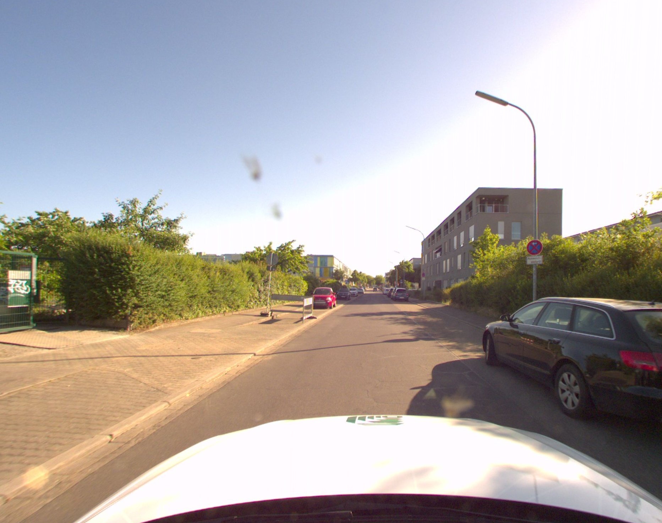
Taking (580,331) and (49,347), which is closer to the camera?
(580,331)

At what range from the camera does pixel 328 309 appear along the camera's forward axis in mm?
24384

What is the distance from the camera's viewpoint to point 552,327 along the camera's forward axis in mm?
4614

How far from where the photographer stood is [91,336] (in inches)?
364

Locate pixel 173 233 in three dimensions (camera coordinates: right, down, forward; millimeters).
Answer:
(-5933, -999, 14149)

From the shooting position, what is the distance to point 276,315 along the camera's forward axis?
16.8m

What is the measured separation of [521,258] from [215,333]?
13.2 m

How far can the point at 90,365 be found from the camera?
6.28 metres

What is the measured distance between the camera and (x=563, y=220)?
145 ft

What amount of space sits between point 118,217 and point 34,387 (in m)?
10.7

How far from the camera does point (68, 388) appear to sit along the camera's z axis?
507 centimetres

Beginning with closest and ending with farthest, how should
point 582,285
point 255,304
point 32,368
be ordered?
point 32,368 < point 582,285 < point 255,304

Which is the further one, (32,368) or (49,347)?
(49,347)

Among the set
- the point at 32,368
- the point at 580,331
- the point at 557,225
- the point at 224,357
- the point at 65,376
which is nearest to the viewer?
the point at 580,331

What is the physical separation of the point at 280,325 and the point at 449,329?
256 inches

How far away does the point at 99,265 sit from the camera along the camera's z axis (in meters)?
10.2

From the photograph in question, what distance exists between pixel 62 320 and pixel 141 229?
4.72 m

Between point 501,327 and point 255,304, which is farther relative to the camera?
point 255,304

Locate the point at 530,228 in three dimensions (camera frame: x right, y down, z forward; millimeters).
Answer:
(27487, -4525, 44640)

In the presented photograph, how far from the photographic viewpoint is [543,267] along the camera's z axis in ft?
44.1

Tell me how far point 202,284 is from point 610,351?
13.0 meters

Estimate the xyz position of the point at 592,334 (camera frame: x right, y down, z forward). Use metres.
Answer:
(3.09, 0.84, 3.67)

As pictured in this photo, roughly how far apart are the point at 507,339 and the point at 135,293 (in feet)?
32.1
